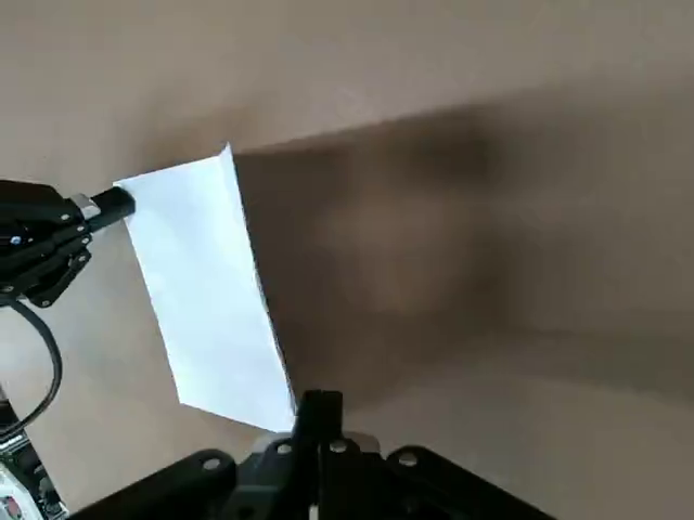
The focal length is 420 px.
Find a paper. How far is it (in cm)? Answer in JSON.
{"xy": [187, 226], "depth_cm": 29.8}
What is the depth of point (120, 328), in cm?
44.7
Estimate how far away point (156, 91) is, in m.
0.270
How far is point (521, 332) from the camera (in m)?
0.177
